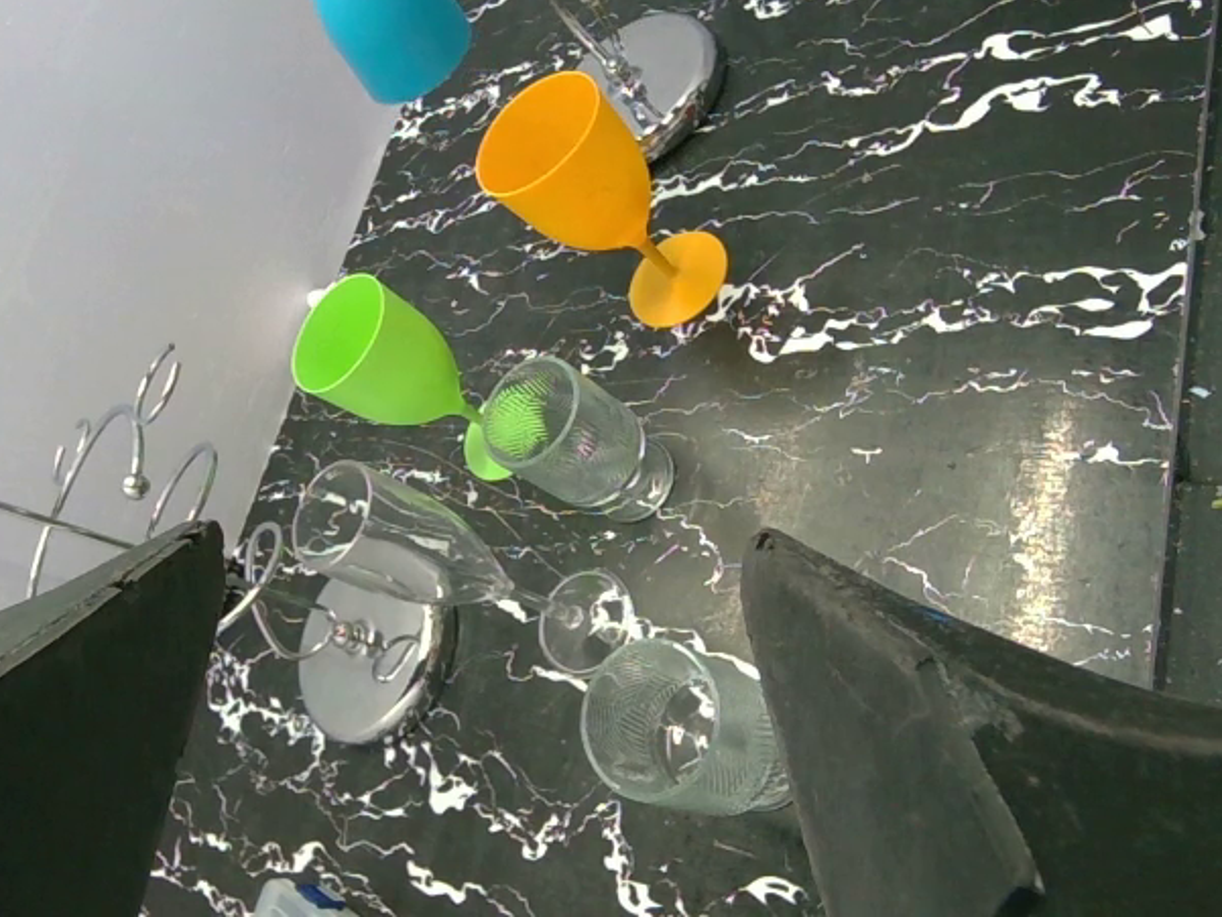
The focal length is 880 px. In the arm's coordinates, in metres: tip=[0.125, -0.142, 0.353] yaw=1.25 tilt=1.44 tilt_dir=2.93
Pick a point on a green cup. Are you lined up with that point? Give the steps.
Green cup: pixel (373, 358)
Where the gripper would land if lowered vertically: (965, 787)
Offset right in the image ~ -0.233 m
Offset up in the image ~ 0.241 m
Image right, in the arm's axes = (cos(yaw), sin(yaw)) = (cos(1.25), sin(1.25)) = (0.315, 0.949)
Image up, in the arm's axes = (-sin(yaw), cos(yaw)) = (-0.949, 0.315)
Move = offset right * image right + offset up * image up = -0.233 * (0.315, 0.949) + 0.241 * (-0.949, 0.315) = (-0.302, -0.145) m
New position = tip + move = (0.125, -0.142) + (-0.302, -0.145) = (-0.177, -0.287) m
Length of the move = sqrt((-0.302)**2 + (-0.145)**2) = 0.335 m
Lined up (within 0.02 m)? 0.335 >= 0.02, so no
